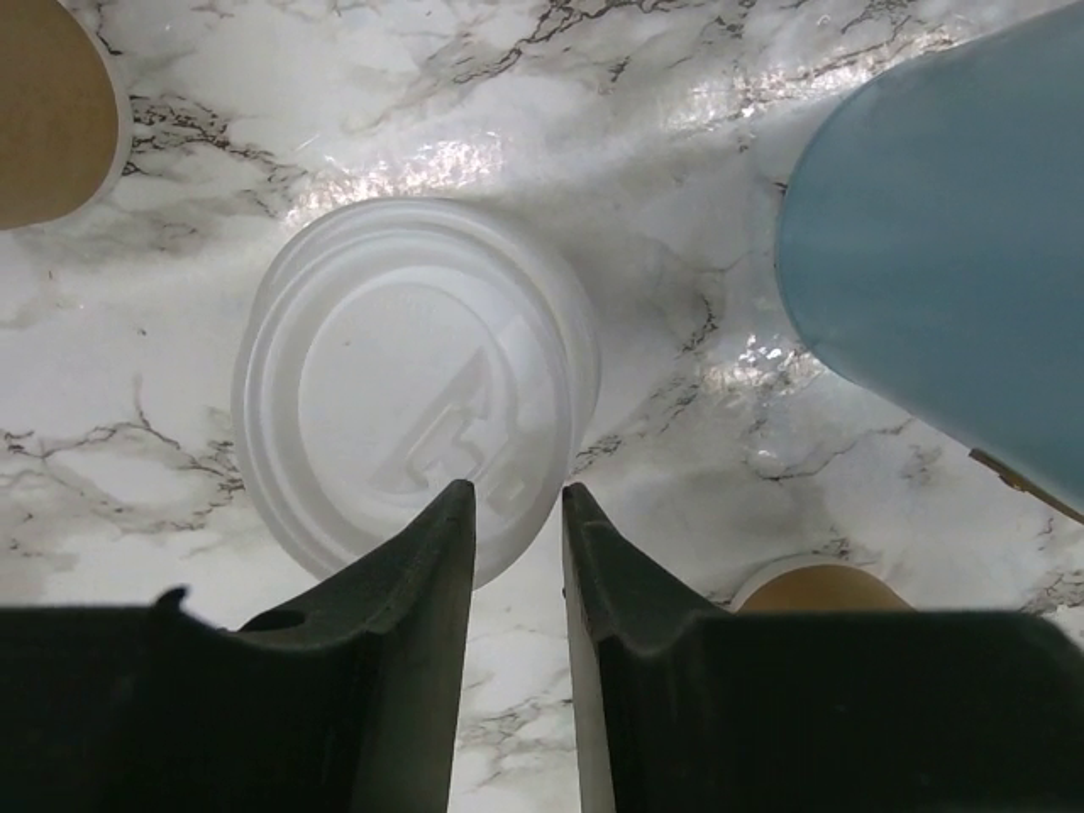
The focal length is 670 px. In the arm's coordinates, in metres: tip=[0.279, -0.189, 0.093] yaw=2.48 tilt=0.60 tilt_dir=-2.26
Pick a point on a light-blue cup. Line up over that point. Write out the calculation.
Light-blue cup: pixel (932, 258)
Where the gripper would land: (520, 459)
Error right in the image ≈ 0.083 m
Error up in the image ≈ 0.052 m
Image right, in the arm's axes = (cos(yaw), sin(yaw)) = (cos(2.48), sin(2.48)) = (-0.789, 0.614)
Image up, in the arm's axes = (-sin(yaw), cos(yaw)) = (-0.614, -0.789)
Move = error right × image right + error up × image up = 0.083 × (-0.789, 0.614) + 0.052 × (-0.614, -0.789) = (-0.097, 0.010) m
Goal = tip + move = (0.279, -0.189) + (-0.097, 0.010) = (0.182, -0.179) m
Distance to move = √((-0.097)² + 0.010²) = 0.098 m
Lined up before the move (within 0.02 m)? 0.098 ≥ 0.02, so no
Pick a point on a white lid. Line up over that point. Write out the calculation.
White lid: pixel (409, 363)
Where the gripper would land: (520, 459)
Error right in the image ≈ -0.028 m
Error up in the image ≈ 0.025 m
Image right, in the arm's axes = (cos(yaw), sin(yaw)) = (cos(2.48), sin(2.48)) = (-0.789, 0.614)
Image up, in the arm's axes = (-sin(yaw), cos(yaw)) = (-0.614, -0.789)
Move = error right × image right + error up × image up = -0.028 × (-0.789, 0.614) + 0.025 × (-0.614, -0.789) = (0.007, -0.037) m
Goal = tip + move = (0.279, -0.189) + (0.007, -0.037) = (0.286, -0.226) m
Distance to move = √(0.007² + (-0.037)²) = 0.038 m
Lined up before the move (within 0.02 m)? 0.038 ≥ 0.02, so no
